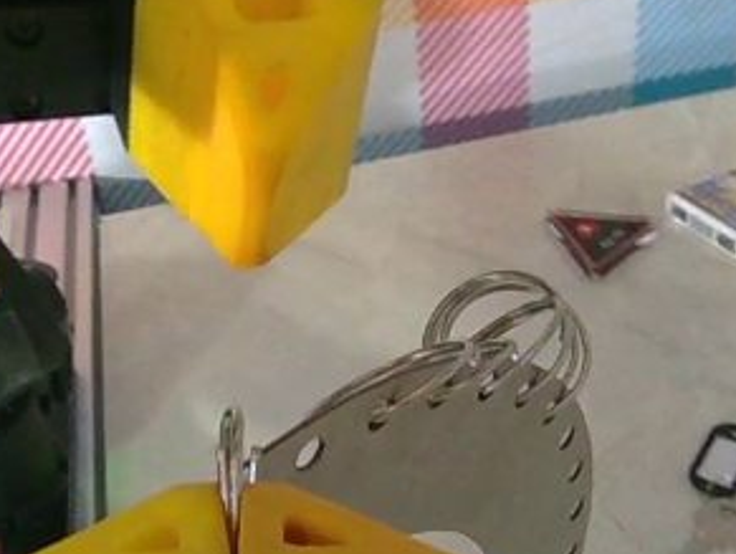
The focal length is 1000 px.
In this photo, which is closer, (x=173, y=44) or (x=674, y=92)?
(x=173, y=44)

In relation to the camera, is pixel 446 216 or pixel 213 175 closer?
pixel 213 175

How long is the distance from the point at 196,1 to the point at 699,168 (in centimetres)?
62.9

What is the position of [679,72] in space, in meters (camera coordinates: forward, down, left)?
(0.831, -0.167, -0.248)

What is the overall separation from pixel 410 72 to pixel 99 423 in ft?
1.235

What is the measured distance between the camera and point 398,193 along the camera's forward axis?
702 mm

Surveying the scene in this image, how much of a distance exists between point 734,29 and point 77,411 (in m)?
0.593

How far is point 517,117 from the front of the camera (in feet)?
2.687

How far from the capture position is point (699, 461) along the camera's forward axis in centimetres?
49.6

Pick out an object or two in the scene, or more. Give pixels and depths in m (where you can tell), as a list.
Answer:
- keyring [724, 454]
- keys [722, 524]: 0.472 m
- ring [231, 512]

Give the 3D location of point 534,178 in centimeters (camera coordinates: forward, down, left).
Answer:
(70.3, -6.9, -11.2)

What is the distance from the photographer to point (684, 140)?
28.61 inches

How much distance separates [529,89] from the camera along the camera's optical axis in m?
0.805

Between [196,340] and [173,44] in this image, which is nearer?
[173,44]

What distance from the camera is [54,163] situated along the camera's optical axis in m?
0.744

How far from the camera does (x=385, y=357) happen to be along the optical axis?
0.569 m

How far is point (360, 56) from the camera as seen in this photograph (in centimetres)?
11.7

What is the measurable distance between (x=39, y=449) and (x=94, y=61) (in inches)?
12.76
